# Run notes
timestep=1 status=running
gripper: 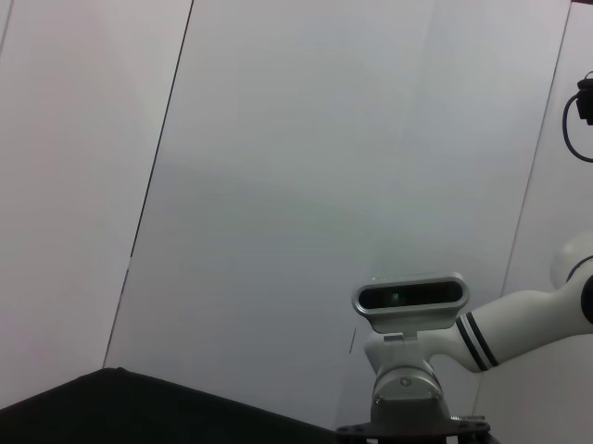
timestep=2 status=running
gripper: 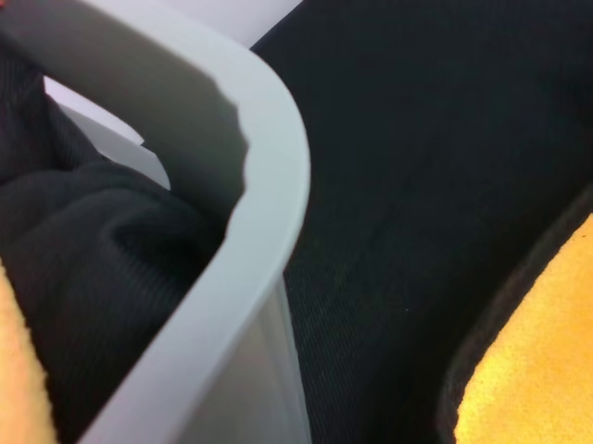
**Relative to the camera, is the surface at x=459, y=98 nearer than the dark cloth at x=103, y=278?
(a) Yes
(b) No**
b

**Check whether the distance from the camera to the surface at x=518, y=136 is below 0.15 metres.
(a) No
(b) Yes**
a

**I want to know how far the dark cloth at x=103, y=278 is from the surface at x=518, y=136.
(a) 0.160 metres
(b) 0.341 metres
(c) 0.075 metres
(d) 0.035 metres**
b

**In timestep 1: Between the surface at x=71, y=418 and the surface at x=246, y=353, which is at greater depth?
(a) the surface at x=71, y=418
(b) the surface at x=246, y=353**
b

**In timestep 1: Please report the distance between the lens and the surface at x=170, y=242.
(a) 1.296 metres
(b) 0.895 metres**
b

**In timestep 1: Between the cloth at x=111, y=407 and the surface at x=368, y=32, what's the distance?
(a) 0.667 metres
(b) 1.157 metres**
a

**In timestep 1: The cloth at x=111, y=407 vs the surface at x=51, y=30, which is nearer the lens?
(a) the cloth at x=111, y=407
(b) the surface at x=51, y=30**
b

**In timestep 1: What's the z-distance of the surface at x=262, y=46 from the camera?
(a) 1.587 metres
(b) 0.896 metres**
b

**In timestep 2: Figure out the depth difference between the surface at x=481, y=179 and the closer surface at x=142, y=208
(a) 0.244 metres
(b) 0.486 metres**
a

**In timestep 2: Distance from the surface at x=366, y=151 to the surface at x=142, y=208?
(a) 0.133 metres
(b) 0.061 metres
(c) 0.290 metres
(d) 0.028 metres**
c

